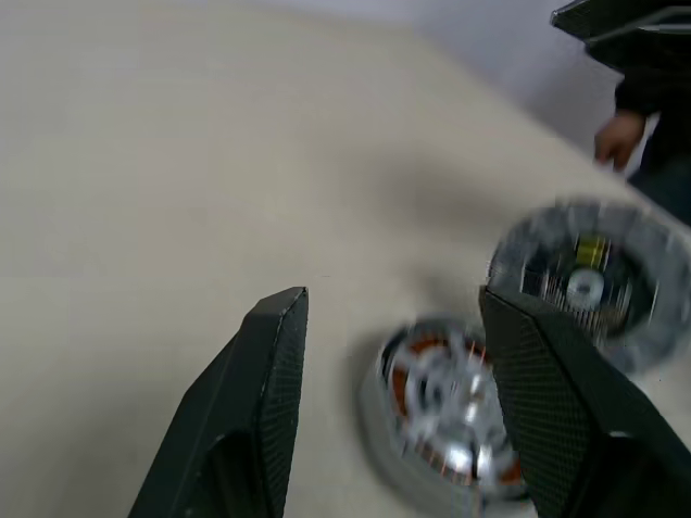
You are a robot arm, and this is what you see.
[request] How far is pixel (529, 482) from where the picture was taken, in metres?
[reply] 0.078 m
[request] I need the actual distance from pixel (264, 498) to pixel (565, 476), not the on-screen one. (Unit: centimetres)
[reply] 4.7 cm
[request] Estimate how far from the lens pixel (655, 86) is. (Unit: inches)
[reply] 8.2 in
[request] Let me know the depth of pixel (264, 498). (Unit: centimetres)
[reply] 6.6 cm
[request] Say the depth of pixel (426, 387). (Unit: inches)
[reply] 7.2 in
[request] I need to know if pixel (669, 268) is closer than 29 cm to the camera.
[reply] Yes
